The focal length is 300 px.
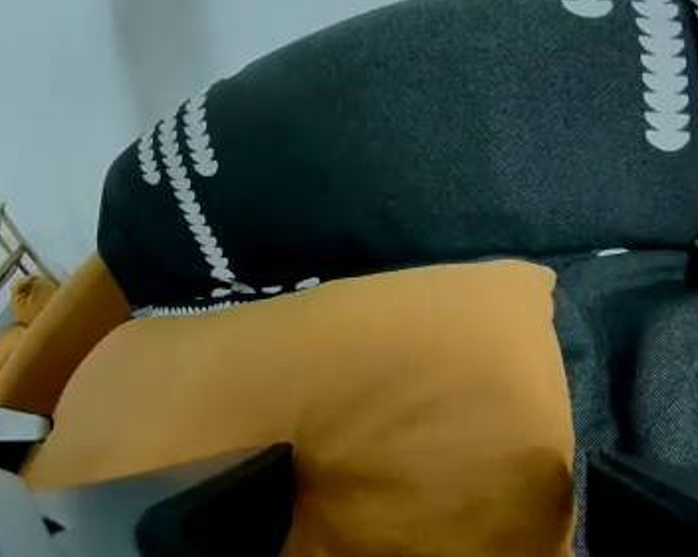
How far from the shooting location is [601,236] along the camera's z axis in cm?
23.5

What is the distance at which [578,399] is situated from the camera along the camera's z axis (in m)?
0.159

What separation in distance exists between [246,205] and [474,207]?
284 mm

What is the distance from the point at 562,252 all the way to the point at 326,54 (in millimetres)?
323

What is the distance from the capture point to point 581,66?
0.599 ft

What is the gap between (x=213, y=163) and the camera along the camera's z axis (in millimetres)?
394

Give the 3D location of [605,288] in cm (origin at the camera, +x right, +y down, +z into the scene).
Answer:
(25.2, 0.4, 22.9)

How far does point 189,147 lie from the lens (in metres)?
0.401

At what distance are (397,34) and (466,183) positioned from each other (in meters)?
0.160

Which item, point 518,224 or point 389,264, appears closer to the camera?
point 518,224

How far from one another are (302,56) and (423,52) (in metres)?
0.135

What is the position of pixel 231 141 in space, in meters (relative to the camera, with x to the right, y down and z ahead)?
(-0.150, -0.168, 0.370)

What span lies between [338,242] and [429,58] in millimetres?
219

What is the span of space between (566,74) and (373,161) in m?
0.199

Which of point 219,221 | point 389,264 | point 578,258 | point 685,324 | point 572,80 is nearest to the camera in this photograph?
point 685,324

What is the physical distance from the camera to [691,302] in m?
0.156

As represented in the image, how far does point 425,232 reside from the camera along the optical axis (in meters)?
0.315

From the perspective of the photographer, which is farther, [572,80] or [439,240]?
[439,240]

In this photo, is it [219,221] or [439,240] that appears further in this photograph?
[219,221]

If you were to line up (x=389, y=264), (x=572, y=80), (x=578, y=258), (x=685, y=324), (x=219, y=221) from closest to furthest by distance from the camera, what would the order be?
(x=685, y=324) < (x=572, y=80) < (x=578, y=258) < (x=389, y=264) < (x=219, y=221)

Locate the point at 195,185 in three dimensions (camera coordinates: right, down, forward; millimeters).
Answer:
(-219, -131, 423)

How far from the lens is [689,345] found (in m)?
0.132

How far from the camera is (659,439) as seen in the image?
4.28 inches
